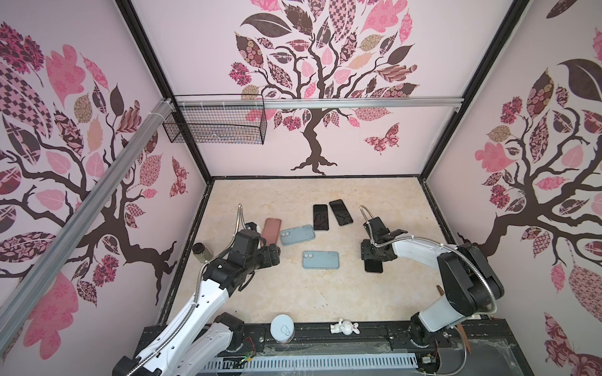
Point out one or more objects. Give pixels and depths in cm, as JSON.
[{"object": "black phone tilted middle", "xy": [340, 210], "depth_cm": 108.3}, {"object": "black phone upright", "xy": [320, 211], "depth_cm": 109.2}, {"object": "white rabbit figurine", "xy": [345, 327], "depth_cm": 74.6}, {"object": "white round can", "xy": [282, 329], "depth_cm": 72.1}]
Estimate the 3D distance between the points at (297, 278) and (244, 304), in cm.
21.3
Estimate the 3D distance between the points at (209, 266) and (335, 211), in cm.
66.2
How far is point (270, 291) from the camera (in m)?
0.860
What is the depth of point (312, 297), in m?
0.842
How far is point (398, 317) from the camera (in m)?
0.801
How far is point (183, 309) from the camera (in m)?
0.469
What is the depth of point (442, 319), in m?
0.576
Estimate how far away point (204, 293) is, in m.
0.492
